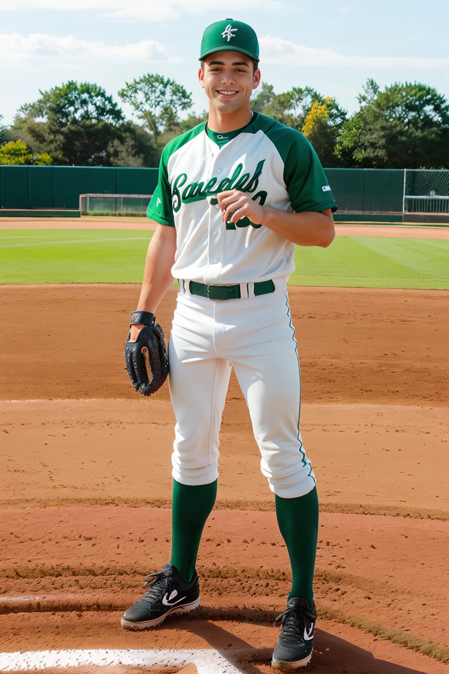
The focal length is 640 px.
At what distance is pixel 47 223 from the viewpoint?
26.4 meters

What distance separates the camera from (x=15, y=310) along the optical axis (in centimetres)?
816

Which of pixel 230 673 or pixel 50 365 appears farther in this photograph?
pixel 50 365

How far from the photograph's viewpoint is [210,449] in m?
2.37

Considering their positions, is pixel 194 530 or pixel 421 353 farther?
pixel 421 353

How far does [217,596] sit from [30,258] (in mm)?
12360

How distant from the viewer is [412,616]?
2.34 m

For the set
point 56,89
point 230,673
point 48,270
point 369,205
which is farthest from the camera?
point 56,89

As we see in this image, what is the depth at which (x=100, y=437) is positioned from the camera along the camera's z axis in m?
4.12

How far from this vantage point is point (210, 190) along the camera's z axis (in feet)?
7.25

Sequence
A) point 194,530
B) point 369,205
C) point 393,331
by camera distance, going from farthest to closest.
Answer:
1. point 369,205
2. point 393,331
3. point 194,530

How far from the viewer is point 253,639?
222cm

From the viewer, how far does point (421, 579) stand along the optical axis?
101 inches

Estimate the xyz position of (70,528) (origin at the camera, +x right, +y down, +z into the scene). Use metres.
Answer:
(-0.71, 0.88, 2.97)

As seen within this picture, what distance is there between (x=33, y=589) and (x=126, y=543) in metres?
0.47

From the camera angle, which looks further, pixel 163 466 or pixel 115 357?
pixel 115 357

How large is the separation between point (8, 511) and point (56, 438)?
3.24 feet

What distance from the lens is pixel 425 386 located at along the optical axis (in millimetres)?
5359

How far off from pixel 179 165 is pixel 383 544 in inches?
72.3

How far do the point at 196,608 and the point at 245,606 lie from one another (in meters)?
0.18

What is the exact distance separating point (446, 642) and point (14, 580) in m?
1.64

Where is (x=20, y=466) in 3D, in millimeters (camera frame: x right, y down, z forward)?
(-1162, 737, 3674)

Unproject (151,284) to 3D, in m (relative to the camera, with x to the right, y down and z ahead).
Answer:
(-0.28, -0.20, 2.48)
